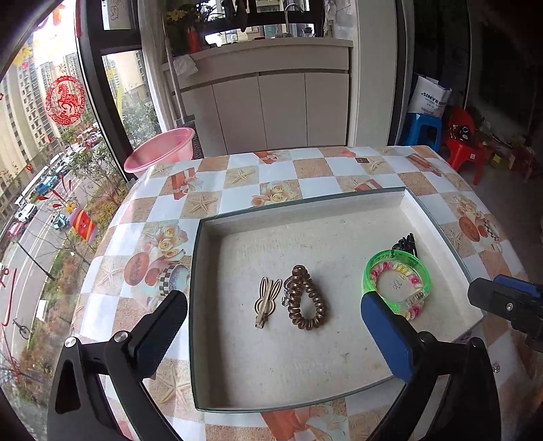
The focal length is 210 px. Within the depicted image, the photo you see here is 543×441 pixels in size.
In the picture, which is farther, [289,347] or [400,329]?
[289,347]

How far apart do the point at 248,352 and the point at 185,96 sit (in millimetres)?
1412

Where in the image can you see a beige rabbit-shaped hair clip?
[266,302]

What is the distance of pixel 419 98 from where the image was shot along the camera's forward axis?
37.57 inches

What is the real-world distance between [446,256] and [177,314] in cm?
27.4

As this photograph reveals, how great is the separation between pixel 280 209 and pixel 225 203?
0.105 metres

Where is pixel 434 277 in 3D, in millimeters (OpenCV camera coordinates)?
(193, 54, 192)

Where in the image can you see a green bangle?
(395, 271)

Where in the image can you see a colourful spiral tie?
(416, 307)

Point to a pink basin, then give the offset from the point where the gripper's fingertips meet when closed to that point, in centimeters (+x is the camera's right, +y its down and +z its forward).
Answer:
[160, 149], offset (-62.5, -48.7, 83.5)

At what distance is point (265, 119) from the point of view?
1.242 m

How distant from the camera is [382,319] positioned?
3.22 inches

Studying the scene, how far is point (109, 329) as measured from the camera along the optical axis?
0.568 feet

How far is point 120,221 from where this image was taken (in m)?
0.294

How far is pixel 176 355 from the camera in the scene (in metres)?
0.168

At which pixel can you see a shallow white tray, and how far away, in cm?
(305, 207), 25.5 cm

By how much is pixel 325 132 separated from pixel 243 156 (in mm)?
1140

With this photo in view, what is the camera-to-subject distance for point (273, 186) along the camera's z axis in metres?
0.329

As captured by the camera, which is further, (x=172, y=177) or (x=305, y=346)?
(x=172, y=177)

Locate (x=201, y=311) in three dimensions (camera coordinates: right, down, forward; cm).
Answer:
(-7.0, 7.7, 18.6)

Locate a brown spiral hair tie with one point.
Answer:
[307,300]

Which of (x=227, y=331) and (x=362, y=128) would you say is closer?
(x=227, y=331)

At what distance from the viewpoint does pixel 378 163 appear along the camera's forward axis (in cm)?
35.6
